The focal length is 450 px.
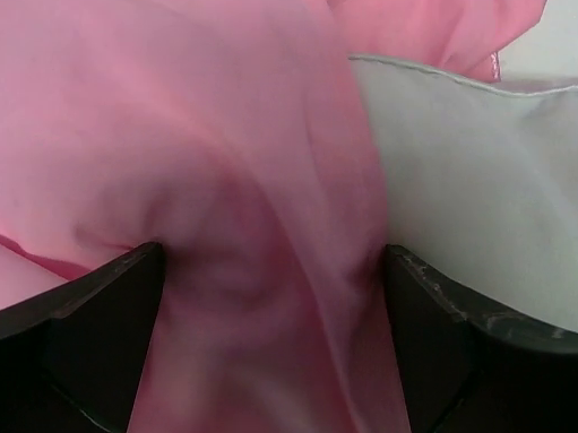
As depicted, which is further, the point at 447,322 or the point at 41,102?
the point at 41,102

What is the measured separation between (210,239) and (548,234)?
12.2cm

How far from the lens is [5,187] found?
0.148 m

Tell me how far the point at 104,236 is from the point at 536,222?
0.153m

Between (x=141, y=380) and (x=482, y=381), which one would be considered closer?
(x=482, y=381)

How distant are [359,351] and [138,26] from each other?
132 millimetres

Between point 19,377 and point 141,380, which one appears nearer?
point 19,377

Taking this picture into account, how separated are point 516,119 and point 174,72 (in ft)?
0.406

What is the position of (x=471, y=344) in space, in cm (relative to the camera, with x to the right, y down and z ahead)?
(3.2, 2.2, 7.8)

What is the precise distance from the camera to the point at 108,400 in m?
0.106

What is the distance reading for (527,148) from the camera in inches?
6.41

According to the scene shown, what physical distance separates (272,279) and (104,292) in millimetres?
59

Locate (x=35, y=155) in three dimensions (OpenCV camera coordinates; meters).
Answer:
(-0.084, -0.020, 0.146)

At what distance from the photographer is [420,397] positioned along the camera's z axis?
10.8cm

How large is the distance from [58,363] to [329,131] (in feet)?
0.331

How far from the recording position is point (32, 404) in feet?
0.246

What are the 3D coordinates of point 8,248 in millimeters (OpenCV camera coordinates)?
(-97, 11, 152)

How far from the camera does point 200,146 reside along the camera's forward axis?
0.145 meters

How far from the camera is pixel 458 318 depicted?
3.34 inches

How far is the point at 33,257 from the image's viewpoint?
151 mm

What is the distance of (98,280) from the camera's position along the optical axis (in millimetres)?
107
